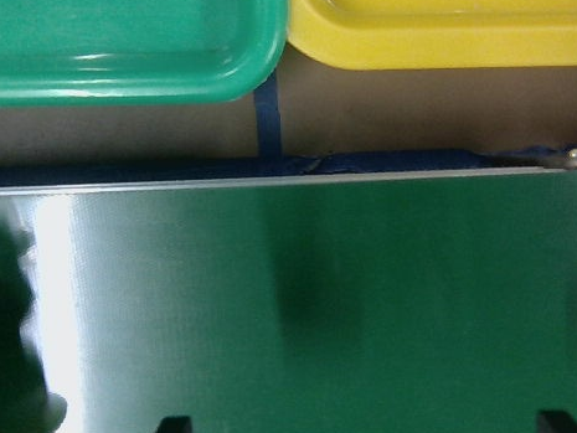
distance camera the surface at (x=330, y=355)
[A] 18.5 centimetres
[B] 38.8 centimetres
[A]
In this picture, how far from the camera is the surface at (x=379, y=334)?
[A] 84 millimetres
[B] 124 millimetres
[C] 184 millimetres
[C]
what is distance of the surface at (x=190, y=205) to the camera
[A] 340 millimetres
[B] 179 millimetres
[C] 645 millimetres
[B]
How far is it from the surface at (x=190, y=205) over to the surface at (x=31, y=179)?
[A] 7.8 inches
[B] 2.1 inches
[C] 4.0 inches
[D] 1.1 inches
[C]
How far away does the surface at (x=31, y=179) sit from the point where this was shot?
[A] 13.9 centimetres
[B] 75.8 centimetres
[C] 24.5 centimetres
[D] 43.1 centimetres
[C]
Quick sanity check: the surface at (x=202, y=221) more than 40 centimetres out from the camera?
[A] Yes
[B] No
[B]
